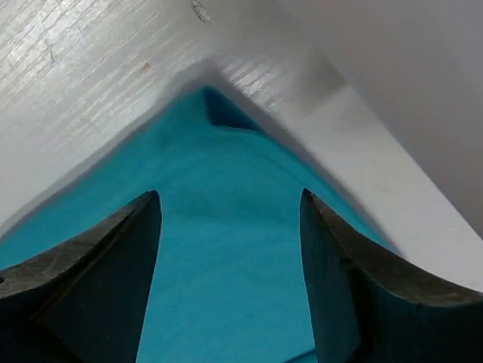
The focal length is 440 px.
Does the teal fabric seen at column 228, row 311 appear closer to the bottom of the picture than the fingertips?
yes
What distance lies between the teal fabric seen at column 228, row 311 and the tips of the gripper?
approximately 11.4 centimeters
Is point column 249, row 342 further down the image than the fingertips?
yes
